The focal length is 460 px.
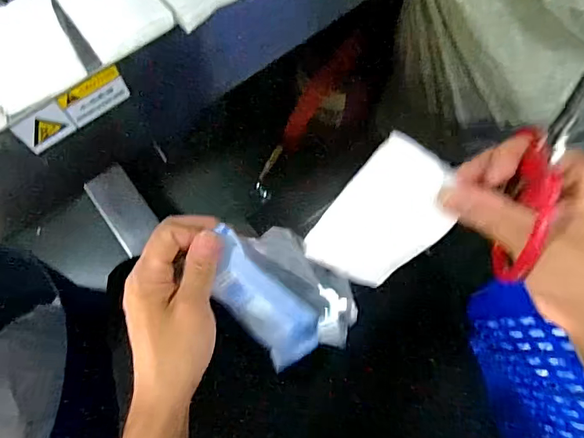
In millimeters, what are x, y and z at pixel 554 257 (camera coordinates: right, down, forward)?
(160, 22, 298)

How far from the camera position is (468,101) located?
72.4 centimetres

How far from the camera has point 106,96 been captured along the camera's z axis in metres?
0.408

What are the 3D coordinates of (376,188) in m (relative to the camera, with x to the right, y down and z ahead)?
(0.057, -0.022, 0.320)

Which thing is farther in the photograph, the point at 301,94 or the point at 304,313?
the point at 301,94

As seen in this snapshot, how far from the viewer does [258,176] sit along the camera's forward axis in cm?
132.1

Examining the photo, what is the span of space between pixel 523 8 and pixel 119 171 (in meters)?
0.915

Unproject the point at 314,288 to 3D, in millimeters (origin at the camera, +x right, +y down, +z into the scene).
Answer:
(17, 57, 401)

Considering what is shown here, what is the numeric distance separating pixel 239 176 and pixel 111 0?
0.944 m

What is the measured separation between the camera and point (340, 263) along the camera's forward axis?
0.337 metres

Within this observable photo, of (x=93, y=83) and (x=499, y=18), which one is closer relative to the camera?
(x=93, y=83)

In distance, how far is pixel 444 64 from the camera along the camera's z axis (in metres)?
0.665

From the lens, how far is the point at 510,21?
596 mm

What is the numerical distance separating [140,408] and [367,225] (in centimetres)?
20.9

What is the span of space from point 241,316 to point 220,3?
27.3 centimetres

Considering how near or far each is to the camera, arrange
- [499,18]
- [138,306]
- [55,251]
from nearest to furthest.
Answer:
[138,306] → [499,18] → [55,251]

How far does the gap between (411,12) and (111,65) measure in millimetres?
442

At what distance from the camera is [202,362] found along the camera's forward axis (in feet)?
1.138

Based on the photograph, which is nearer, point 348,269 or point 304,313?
point 348,269

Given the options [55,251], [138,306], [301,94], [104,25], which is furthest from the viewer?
[301,94]

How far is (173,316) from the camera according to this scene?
33.0 cm

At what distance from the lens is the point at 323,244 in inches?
12.99

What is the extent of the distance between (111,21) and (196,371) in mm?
299
